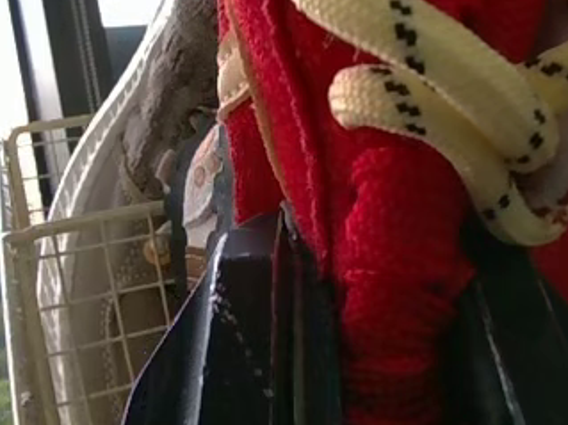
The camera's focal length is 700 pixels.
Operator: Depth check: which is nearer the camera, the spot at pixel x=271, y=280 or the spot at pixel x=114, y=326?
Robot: Between the spot at pixel x=271, y=280 and the spot at pixel x=114, y=326, the one that comes first in depth is the spot at pixel x=271, y=280.
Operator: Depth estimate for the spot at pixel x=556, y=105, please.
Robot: The distance from the camera to the spot at pixel x=556, y=105 comes out to 68 mm.
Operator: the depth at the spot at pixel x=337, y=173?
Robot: The z-distance from the camera to the spot at pixel x=337, y=173 is 70 mm.
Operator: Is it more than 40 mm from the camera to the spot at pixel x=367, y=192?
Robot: Yes
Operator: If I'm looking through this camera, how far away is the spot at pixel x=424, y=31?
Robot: As far as I can tell, the spot at pixel x=424, y=31 is 63 mm from the camera.
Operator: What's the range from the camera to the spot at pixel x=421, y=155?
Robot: Along the camera's viewing axis, the spot at pixel x=421, y=155 is 65 mm out.
